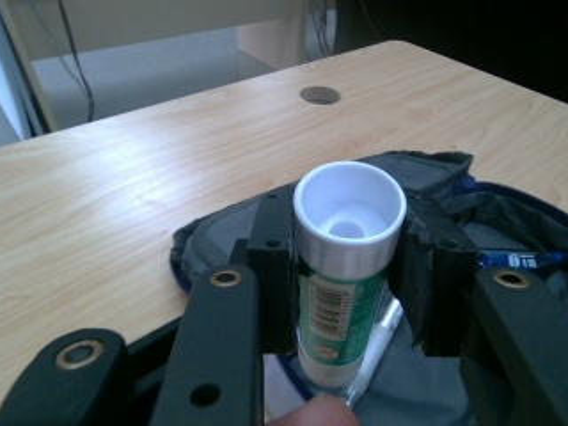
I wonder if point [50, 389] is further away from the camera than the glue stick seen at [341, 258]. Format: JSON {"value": false}
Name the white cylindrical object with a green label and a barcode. A glue stick
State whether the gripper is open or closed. The gripper is closed around an object.
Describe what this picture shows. A black gripper holds a white and green glue stick above an open grey fabric pouch on a light wooden desk, with a fingertip visible at the bottom edge.
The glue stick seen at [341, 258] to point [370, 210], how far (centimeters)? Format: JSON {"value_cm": 2.3}
